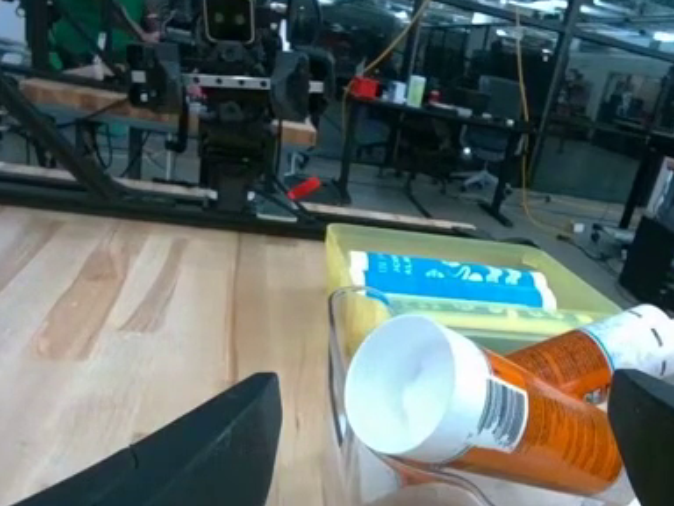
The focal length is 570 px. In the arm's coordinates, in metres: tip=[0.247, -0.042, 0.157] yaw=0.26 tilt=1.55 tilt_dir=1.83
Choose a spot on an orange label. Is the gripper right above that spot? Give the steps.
Orange label: pixel (566, 459)
Going straight down, the gripper lands: below the picture
Offset right in the picture ≈ 0.068 m
Offset up in the picture ≈ 0.094 m
Picture right, in the arm's axes = (cos(yaw), sin(yaw)) = (cos(0.26), sin(0.26)) = (0.966, 0.257)
Picture up, in the arm's axes = (-sin(yaw), cos(yaw)) = (-0.257, 0.966)
Move = offset right × picture right + offset up × picture up = 0.068 × (0.966, 0.257) + 0.094 × (-0.257, 0.966) = (0.042, 0.108) m
Target = tip + move = (0.247, -0.042) + (0.042, 0.108) = (0.289, 0.066) m
Length of the move = √(0.042² + 0.108²) = 0.116 m
Lined up (within 0.02 m)? 0.116 ≥ 0.02, so no
